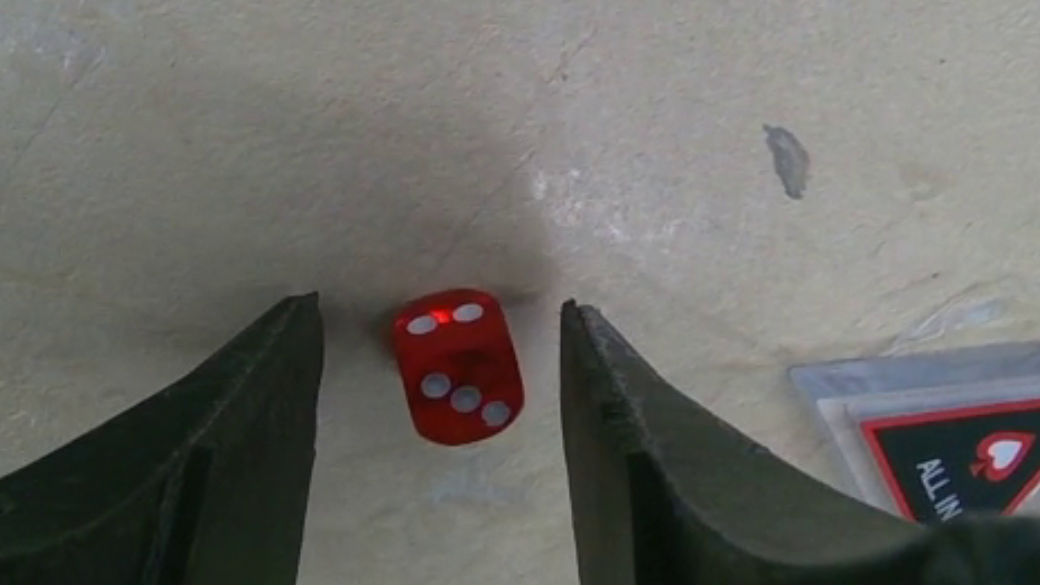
**Question:** How far is the red die at pixel (458, 364) from where the picture was taken? Answer in a sentence.
**Answer:** The camera is separated from the red die at pixel (458, 364) by 14.4 centimetres.

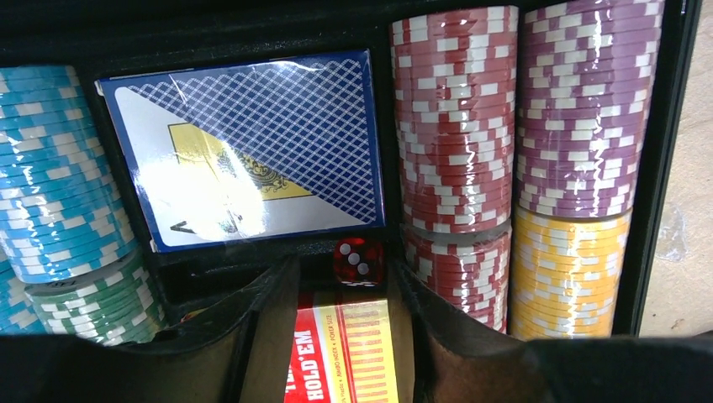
**Question:** How far is the red die at pixel (357, 252) from where the picture was taken? Answer in a sentence.
**Answer:** The camera is separated from the red die at pixel (357, 252) by 14.3 centimetres.

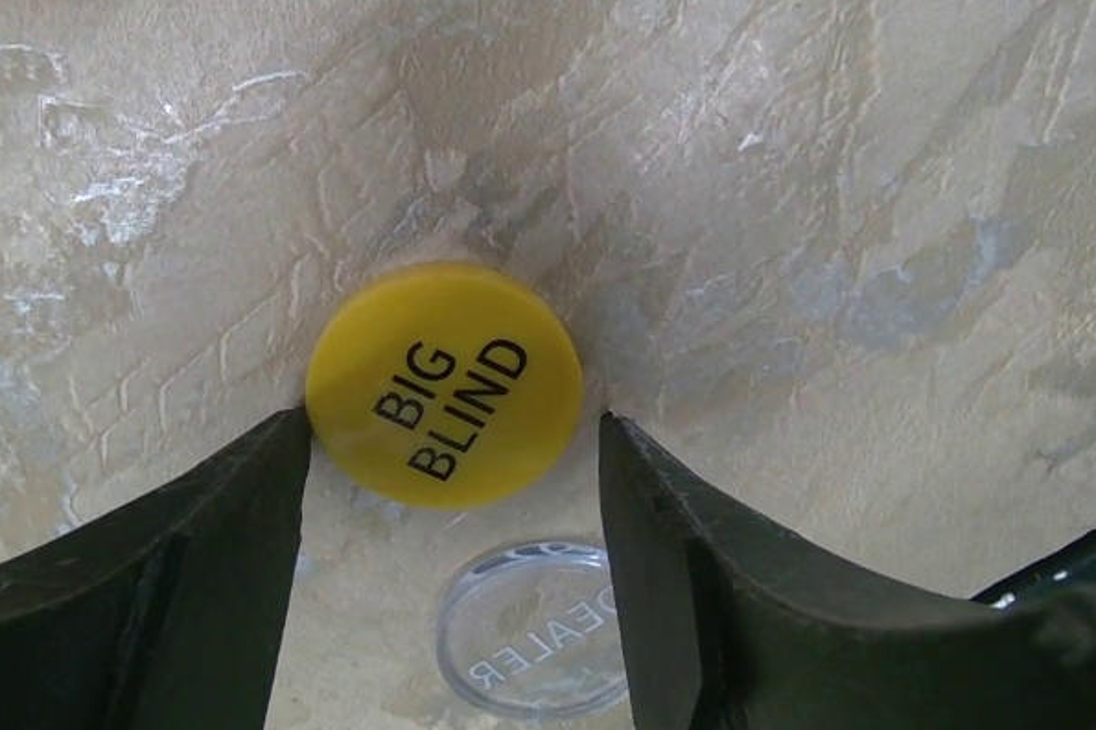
**Question:** How far is the yellow button at pixel (441, 391) from where the picture was taken? Answer in a sentence.
**Answer:** The camera is separated from the yellow button at pixel (441, 391) by 14.3 centimetres.

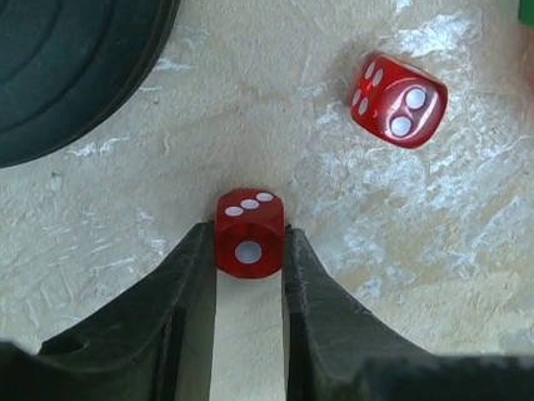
**Question:** How far is the small red die at pixel (397, 100) from where the picture was taken? Answer in a sentence.
**Answer:** The camera is separated from the small red die at pixel (397, 100) by 12.3 centimetres.

